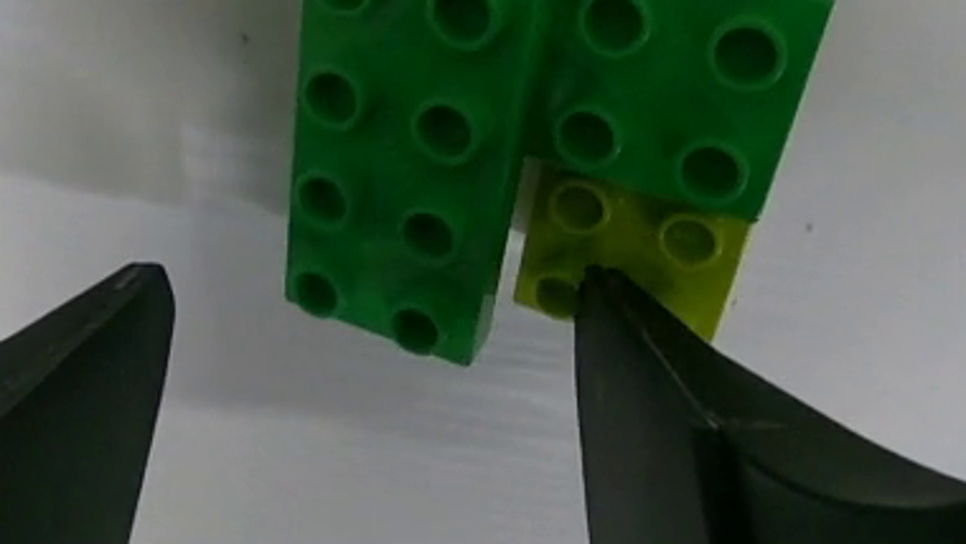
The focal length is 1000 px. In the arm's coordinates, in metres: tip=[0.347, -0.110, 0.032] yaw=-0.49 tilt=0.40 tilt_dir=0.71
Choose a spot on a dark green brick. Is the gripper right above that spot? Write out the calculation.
Dark green brick: pixel (402, 146)
Going straight down, the gripper lands at: (348, 293)
Offset right in the image ≈ 0.007 m
Offset up in the image ≈ 0.027 m
Image right, in the arm's axes = (cos(yaw), sin(yaw)) = (cos(-0.49), sin(-0.49)) = (0.882, -0.471)
Image up, in the arm's axes = (-sin(yaw), cos(yaw)) = (0.471, 0.882)
Move = offset right × image right + offset up × image up = 0.007 × (0.882, -0.471) + 0.027 × (0.471, 0.882) = (0.019, 0.021) m
Target = tip + move = (0.347, -0.110) + (0.019, 0.021) = (0.366, -0.089) m
Distance to move = √(0.019² + 0.021²) = 0.028 m
Lined up (within 0.02 m)? 0.028 ≥ 0.02, so no
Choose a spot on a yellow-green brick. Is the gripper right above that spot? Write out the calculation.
Yellow-green brick: pixel (644, 255)
Going straight down, the gripper lands at: (348, 293)
Offset right in the image ≈ 0.042 m
Offset up in the image ≈ 0.009 m
Image right, in the arm's axes = (cos(yaw), sin(yaw)) = (cos(-0.49), sin(-0.49)) = (0.882, -0.471)
Image up, in the arm's axes = (-sin(yaw), cos(yaw)) = (0.471, 0.882)
Move = offset right × image right + offset up × image up = 0.042 × (0.882, -0.471) + 0.009 × (0.471, 0.882) = (0.041, -0.012) m
Target = tip + move = (0.347, -0.110) + (0.041, -0.012) = (0.388, -0.122) m
Distance to move = √(0.041² + (-0.012)²) = 0.043 m
Lined up (within 0.02 m)? 0.043 ≥ 0.02, so no
